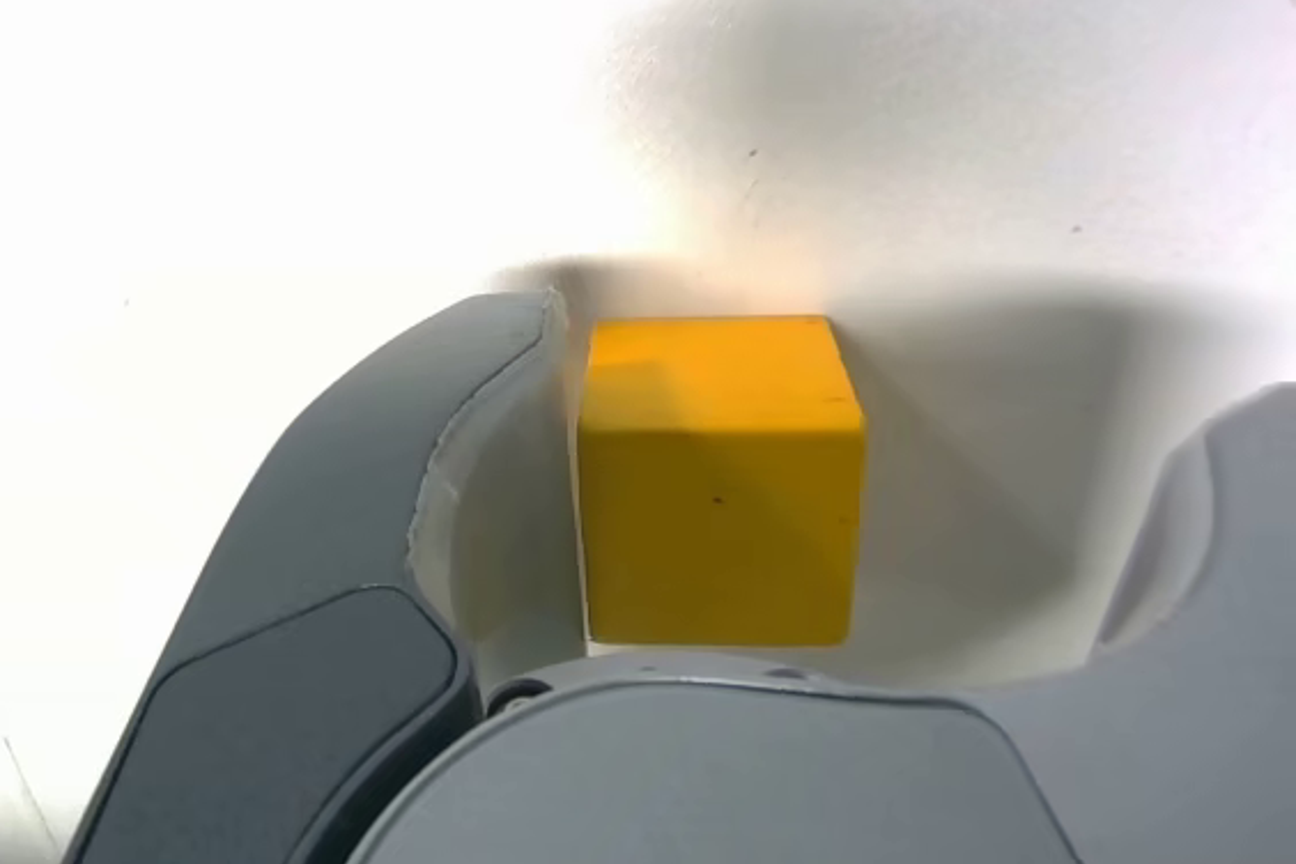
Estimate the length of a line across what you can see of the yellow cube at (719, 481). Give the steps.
Actual size ≈ 3.8 cm
Edge pixels: (580, 481), (862, 481)
Apparent size = 862 - 580 = 282 px
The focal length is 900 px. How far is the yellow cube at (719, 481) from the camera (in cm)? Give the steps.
Depth = focal length × actual size / apparent size = 900 × 3.8 / 282 = 12.1 cm
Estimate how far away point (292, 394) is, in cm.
17.8
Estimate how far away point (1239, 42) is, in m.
0.130
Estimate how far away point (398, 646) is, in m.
0.070
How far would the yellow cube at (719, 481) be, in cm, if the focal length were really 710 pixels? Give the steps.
Depth = focal length × actual size / apparent size = 710 × 3.8 / 282 = 9.6 cm
